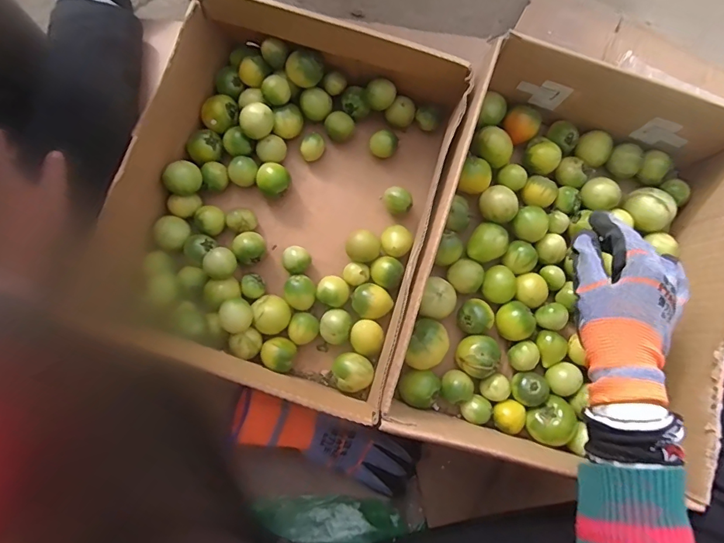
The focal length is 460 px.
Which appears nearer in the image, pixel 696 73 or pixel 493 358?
pixel 493 358

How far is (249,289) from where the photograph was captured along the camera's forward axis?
1.537 ft

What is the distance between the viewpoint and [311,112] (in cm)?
48.9

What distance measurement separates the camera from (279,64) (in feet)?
1.578

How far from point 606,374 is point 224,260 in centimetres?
34.3

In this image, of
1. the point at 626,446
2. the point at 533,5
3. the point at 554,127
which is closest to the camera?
the point at 626,446

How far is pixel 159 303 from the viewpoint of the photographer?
1.341ft

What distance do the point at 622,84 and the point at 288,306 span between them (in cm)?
39.0

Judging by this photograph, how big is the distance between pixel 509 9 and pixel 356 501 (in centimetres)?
67.2

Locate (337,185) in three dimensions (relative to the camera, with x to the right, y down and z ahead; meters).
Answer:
(-0.028, -0.097, 0.513)

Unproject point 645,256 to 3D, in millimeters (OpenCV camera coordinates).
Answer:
(214, -11, 341)

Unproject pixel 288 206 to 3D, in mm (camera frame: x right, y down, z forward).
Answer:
(-81, -72, 508)

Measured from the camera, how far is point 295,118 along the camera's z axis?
490 millimetres

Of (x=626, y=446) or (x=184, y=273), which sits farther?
(x=184, y=273)

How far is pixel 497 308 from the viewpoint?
0.467 meters

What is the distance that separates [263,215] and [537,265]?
0.298 metres

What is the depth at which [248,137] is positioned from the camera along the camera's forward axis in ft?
1.588

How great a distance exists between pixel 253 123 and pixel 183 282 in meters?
0.172

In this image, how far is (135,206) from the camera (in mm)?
426

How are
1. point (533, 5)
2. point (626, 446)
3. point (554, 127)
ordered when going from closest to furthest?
point (626, 446)
point (554, 127)
point (533, 5)

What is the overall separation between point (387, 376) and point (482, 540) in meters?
0.195

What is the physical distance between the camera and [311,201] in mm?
512

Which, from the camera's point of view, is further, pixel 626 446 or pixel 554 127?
pixel 554 127
